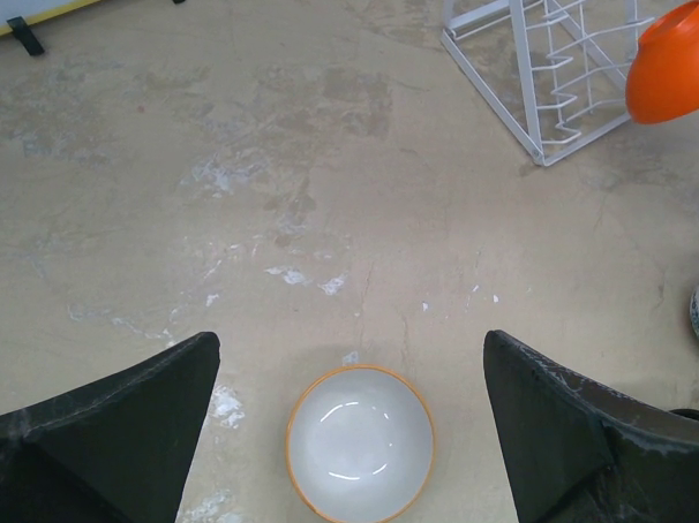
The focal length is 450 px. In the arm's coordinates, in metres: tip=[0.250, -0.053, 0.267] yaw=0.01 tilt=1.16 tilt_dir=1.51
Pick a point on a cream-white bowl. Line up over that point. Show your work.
Cream-white bowl: pixel (360, 429)
Where the gripper would land: (319, 384)
Gap right in the image ≈ 0.036 m
Gap up in the image ≈ -0.032 m
Image right, in the arm's axes = (cos(yaw), sin(yaw)) = (cos(0.01), sin(0.01)) = (1.000, 0.010)
Image up, in the arm's axes = (-sin(yaw), cos(yaw)) = (-0.010, 1.000)
Move = gap right × image right + gap up × image up = 0.036 × (1.000, 0.010) + (-0.032) × (-0.010, 1.000) = (0.036, -0.032) m
Target = tip + move = (0.250, -0.053) + (0.036, -0.032) = (0.286, -0.085) m
Distance to move = √(0.036² + (-0.032)²) = 0.048 m
Lined up to begin with (within 0.02 m)? 0.048 ≥ 0.02, so no
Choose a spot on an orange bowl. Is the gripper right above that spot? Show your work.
Orange bowl: pixel (685, 66)
Where the gripper would land: (319, 384)
Gap right in the image ≈ 0.257 m
Gap up in the image ≈ 0.224 m
Image right, in the arm's axes = (cos(yaw), sin(yaw)) = (cos(0.01), sin(0.01)) = (1.000, 0.010)
Image up, in the arm's axes = (-sin(yaw), cos(yaw)) = (-0.010, 1.000)
Move = gap right × image right + gap up × image up = 0.257 × (1.000, 0.010) + 0.224 × (-0.010, 1.000) = (0.255, 0.227) m
Target = tip + move = (0.250, -0.053) + (0.255, 0.227) = (0.505, 0.174) m
Distance to move = √(0.255² + 0.227²) = 0.341 m
Lined up (within 0.02 m)? 0.341 ≥ 0.02, so no
